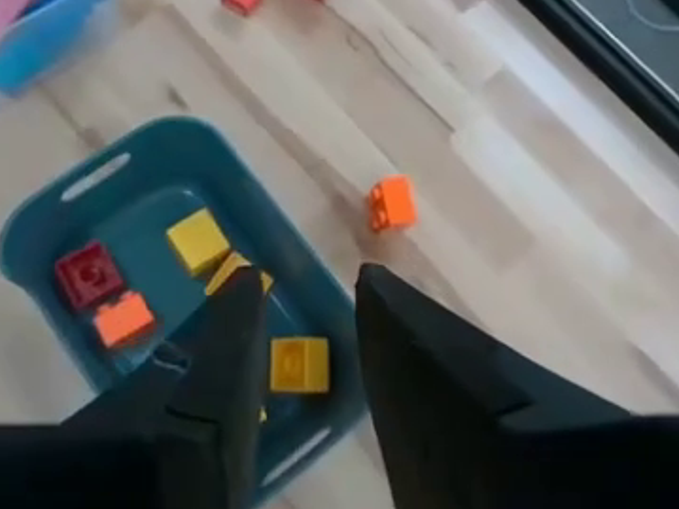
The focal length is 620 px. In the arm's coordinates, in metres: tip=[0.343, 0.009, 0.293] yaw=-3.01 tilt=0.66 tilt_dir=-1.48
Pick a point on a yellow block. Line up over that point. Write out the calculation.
Yellow block: pixel (297, 354)
Going straight down, the gripper lands at: (261, 361)
Offset right in the picture: about 0.022 m
Offset up in the picture: about 0.003 m
Picture right, in the arm's axes = (cos(yaw), sin(yaw)) = (cos(-3.01), sin(-3.01)) = (-0.991, -0.131)
Picture up, in the arm's axes = (-sin(yaw), cos(yaw)) = (0.131, -0.991)
Move = offset right * picture right + offset up * picture up = 0.022 * (-0.991, -0.131) + 0.003 * (0.131, -0.991) = (-0.021, -0.006) m
Goal = tip + move = (0.343, 0.009) + (-0.021, -0.006) = (0.322, 0.003) m
Distance to move = sqrt((-0.021)^2 + (-0.006)^2) = 0.022 m
Lined up before moving (within 0.02 m)? 0.022 >= 0.02, so no
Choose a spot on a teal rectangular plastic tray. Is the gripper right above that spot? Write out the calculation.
Teal rectangular plastic tray: pixel (167, 171)
Going straight down, the gripper lands at: (261, 361)
Offset right in the picture: about -0.064 m
Offset up in the picture: about 0.120 m
Picture right, in the arm's axes = (cos(yaw), sin(yaw)) = (cos(-3.01), sin(-3.01)) = (-0.991, -0.131)
Picture up, in the arm's axes = (-sin(yaw), cos(yaw)) = (0.131, -0.991)
Move = offset right * picture right + offset up * picture up = -0.064 * (-0.991, -0.131) + 0.120 * (0.131, -0.991) = (0.079, -0.111) m
Goal = tip + move = (0.343, 0.009) + (0.079, -0.111) = (0.422, -0.102) m
Distance to move = sqrt(0.079^2 + (-0.111)^2) = 0.136 m
Lined up (within 0.02 m)? 0.136 >= 0.02, so no
